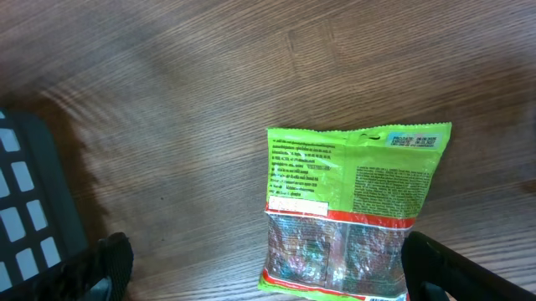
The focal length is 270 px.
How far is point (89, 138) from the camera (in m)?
0.281
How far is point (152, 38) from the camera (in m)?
0.259
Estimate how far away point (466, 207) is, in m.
0.238
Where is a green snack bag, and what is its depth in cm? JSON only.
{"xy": [350, 176], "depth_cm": 22.1}
